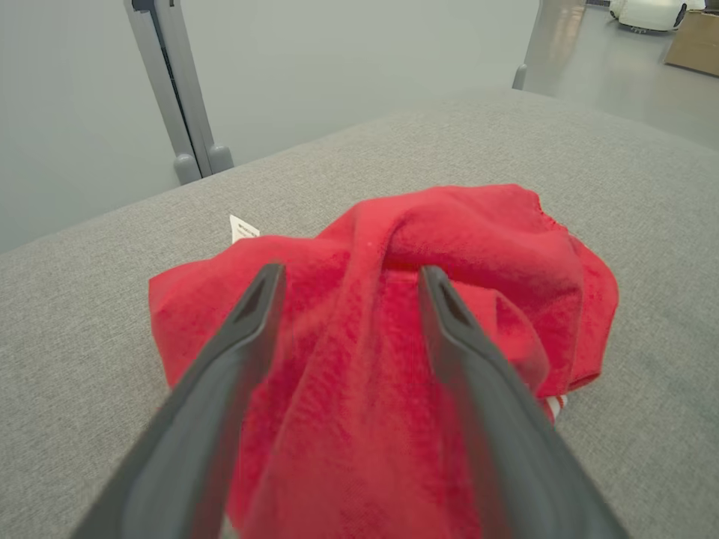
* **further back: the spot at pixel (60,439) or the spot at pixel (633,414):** The spot at pixel (633,414).
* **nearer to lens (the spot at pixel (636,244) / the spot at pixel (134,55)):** The spot at pixel (636,244).
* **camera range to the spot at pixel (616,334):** 22 centimeters.
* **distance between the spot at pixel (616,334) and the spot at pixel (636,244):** 10 centimeters.
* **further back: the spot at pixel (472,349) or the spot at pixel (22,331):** The spot at pixel (22,331).
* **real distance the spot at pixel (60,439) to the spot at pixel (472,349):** 20 centimeters.
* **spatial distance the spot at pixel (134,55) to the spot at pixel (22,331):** 49 centimeters.
